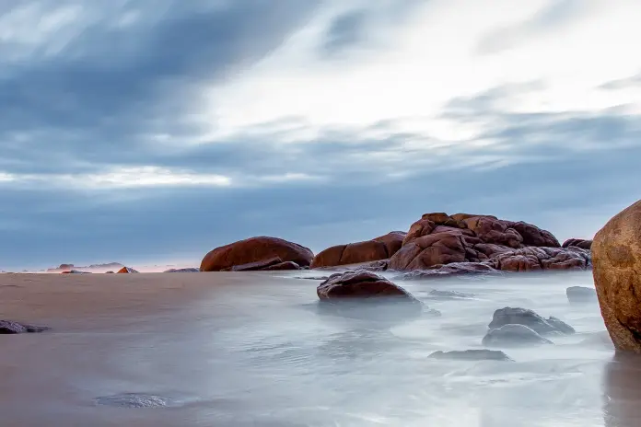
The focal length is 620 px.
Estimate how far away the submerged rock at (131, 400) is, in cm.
293.4
